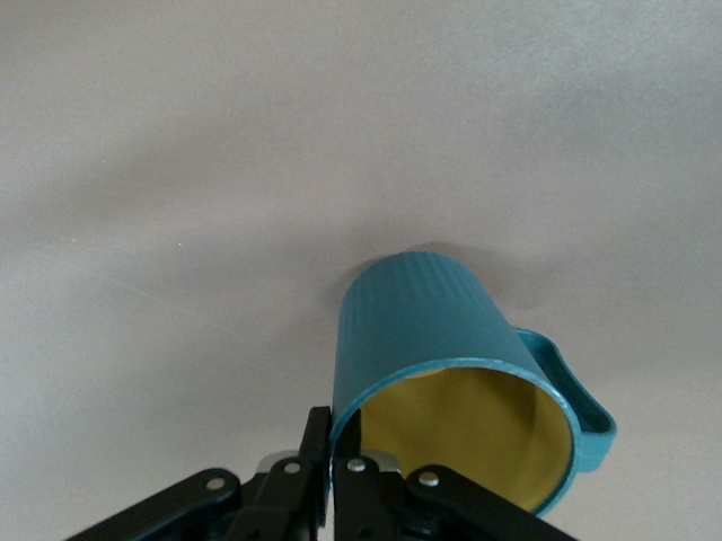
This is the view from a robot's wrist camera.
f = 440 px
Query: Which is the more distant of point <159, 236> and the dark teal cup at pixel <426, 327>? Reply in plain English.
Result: Point <159, 236> is the more distant one.
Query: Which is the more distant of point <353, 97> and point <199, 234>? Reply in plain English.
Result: Point <199, 234> is the more distant one.
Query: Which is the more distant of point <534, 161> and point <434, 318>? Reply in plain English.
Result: Point <534, 161> is the more distant one.
